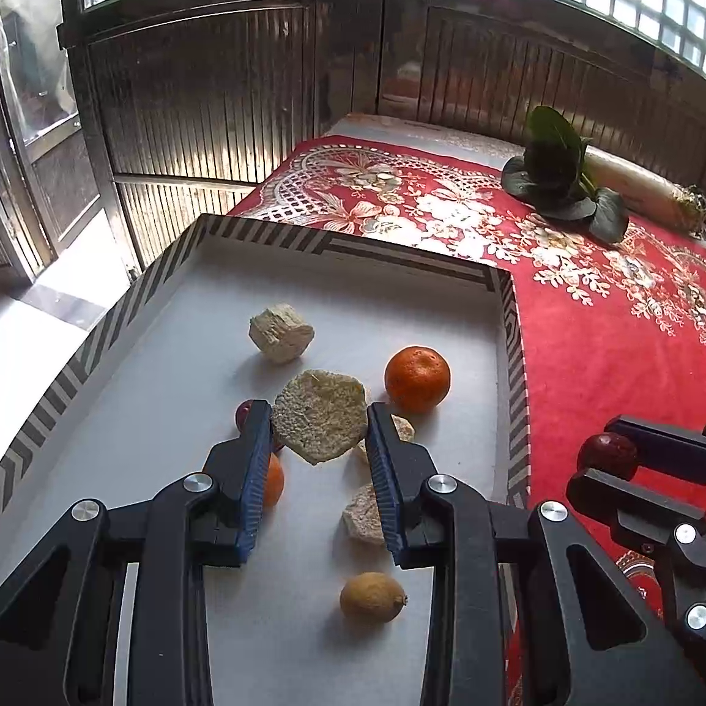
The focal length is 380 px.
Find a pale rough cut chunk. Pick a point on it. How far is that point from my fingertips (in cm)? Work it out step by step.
Where the fingertips would meet: pixel (316, 422), depth: about 13.1 cm
Pale rough cut chunk: pixel (282, 334), depth: about 19.3 cm
Forward = object depth - fingertip depth = 19.3 - 13.1 = 6.2 cm
Right of the fingertips: about -1.7 cm
Down from the fingertips: about -2.9 cm
Straight-line distance = sqrt(forward^2 + right^2 + down^2) = sqrt(6.2^2 + (-1.7)^2 + (-2.9)^2) = 7.1 cm
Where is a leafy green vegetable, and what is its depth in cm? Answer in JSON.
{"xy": [547, 177], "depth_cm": 35.0}
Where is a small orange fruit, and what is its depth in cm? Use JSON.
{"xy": [418, 373], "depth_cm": 17.5}
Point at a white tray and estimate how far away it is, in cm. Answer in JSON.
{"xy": [160, 398], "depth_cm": 19.3}
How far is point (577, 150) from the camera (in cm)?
30.4
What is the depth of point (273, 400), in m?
0.195
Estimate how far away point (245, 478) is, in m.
0.082
